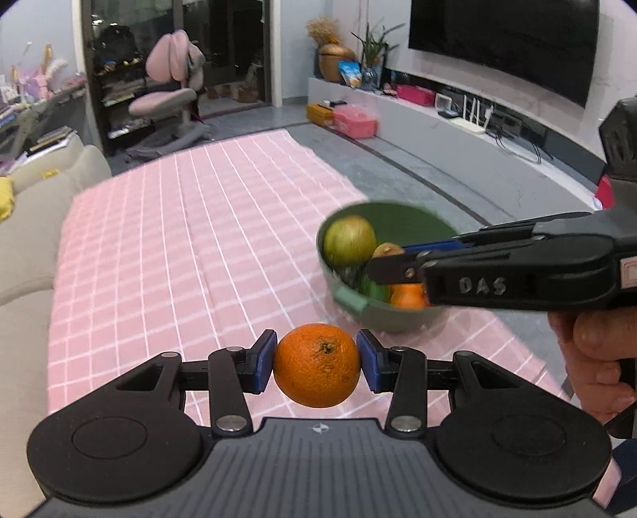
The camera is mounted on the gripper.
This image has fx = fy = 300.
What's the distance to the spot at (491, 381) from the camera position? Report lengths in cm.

7.9

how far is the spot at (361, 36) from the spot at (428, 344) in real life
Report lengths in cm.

253.1

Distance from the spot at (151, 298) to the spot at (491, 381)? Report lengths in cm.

42.3

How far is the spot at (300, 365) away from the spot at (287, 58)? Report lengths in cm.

305.4

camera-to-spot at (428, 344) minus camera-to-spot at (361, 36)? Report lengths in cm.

-156.3

